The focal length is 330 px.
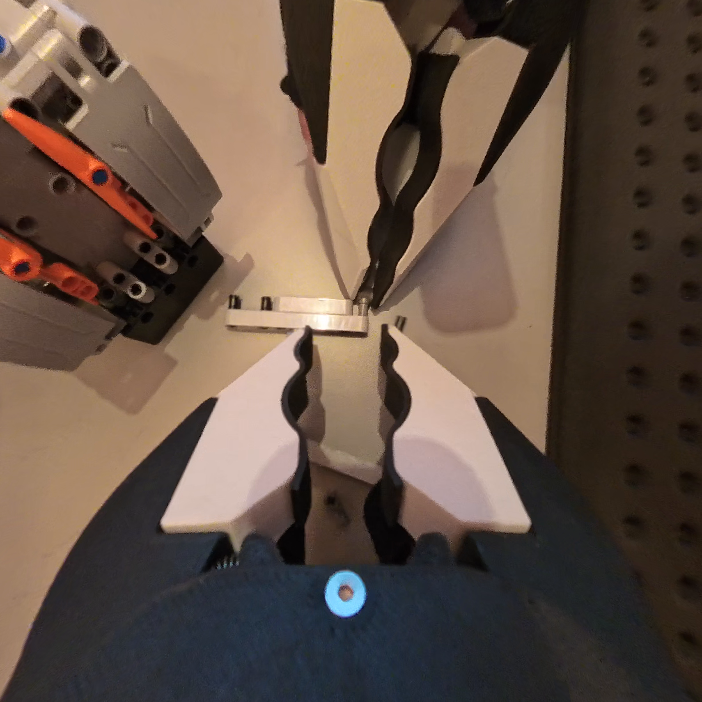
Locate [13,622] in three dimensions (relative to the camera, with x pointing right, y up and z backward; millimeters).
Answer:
(-155, -125, -145)

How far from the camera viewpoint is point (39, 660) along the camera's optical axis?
0.04 metres

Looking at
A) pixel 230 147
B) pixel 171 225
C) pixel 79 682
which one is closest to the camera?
pixel 79 682

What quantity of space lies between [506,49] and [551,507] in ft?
0.44

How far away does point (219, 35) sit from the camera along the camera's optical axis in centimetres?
19.2

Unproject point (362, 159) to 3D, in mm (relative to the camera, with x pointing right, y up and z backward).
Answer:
(4, 66, -118)

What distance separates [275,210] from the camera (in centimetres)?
17.8

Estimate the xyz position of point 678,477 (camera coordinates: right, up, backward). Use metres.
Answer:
(0.141, -0.055, -0.142)

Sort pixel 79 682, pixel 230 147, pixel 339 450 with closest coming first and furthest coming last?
pixel 79 682 → pixel 339 450 → pixel 230 147

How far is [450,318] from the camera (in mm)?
172

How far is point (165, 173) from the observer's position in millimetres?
109

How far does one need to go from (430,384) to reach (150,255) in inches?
4.86

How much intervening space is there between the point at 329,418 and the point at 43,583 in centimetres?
15.3

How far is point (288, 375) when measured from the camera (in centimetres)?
10.1

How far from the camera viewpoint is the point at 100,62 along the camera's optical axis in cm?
8.8

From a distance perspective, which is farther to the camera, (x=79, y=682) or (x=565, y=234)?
(x=565, y=234)

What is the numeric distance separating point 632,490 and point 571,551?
0.399 feet

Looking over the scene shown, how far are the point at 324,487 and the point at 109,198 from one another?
142 mm

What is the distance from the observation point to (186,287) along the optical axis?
158 millimetres

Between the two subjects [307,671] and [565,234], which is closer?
[307,671]

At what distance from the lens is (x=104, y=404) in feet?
0.53

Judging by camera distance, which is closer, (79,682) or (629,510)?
(79,682)

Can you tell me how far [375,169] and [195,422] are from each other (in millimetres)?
103
